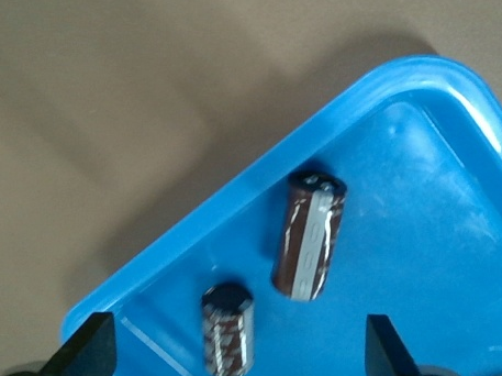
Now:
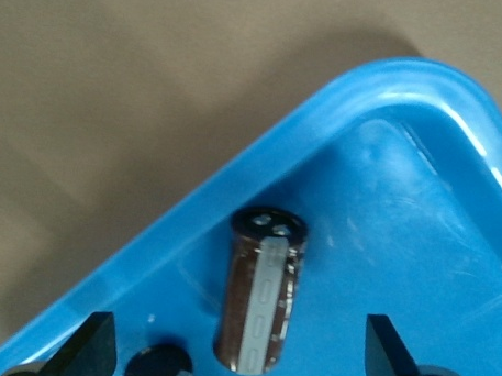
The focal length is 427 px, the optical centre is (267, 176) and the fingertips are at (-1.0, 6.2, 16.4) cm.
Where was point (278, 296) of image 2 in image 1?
[324, 237]
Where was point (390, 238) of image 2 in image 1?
[411, 196]
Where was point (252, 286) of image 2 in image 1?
[304, 228]
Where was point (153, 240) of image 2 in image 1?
[223, 199]
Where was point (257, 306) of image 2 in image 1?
[308, 244]
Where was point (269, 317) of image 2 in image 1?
[317, 253]
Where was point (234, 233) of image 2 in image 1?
[291, 187]
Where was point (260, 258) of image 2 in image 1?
[311, 207]
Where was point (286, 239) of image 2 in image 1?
[330, 192]
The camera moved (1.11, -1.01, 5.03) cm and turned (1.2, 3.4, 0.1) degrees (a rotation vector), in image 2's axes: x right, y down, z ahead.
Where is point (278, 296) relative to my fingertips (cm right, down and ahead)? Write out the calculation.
In image 1: (324, 237)
Lens distortion: small
Without the rotation = (324, 237) rotated by (-1.2, -3.4, -0.1) degrees = (299, 246)
Parallax in y = 246 - 296 = -50 px
Pixels from centre = 246 - 176 = 70 px
Depth = (focal length * move down - pixels from centre * move ahead) / parallax = (427 * (-1.01) - 70 * 5.03) / (-50) = (-431.27 - 352.1) / (-50) = -783.37 / (-50) = 15.7 cm
Right of the camera = (x - centre x) * depth / focal length = (278 - 267) * 15.7 / 427 = 0.4 cm
Down from the camera = (y - centre y) * depth / focal length = (296 - 176) * 15.7 / 427 = 4.4 cm
Offset = (right, down, depth) - fingertips = (0.4, 4.4, 15.7) - (-1.0, 6.2, 16.4) = (1.4, -1.8, -0.7) cm
Between the fingers? maybe
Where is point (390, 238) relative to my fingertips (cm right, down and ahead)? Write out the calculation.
In image 1: (411, 196)
Lens distortion: small
Without the rotation = (411, 196) rotated by (-1.2, -3.4, -0.1) degrees = (383, 204)
Parallax in y = 204 - 238 = -34 px
Pixels from centre = 204 - 176 = 28 px
Depth = (focal length * move down - pixels from centre * move ahead) / parallax = (427 * (-1.01) - 28 * 5.03) / (-34) = (-431.27 - 140.84) / (-34) = -572.11 / (-34) = 16.8 cm
Right of the camera = (x - centre x) * depth / focal length = (390 - 267) * 16.8 / 427 = 4.8 cm
Down from the camera = (y - centre y) * depth / focal length = (238 - 176) * 16.8 / 427 = 2.4 cm
Offset = (right, down, depth) - fingertips = (4.8, 2.4, 16.8) - (-1.0, 6.2, 16.4) = (5.8, -3.8, 0.4) cm
Between the fingers? no
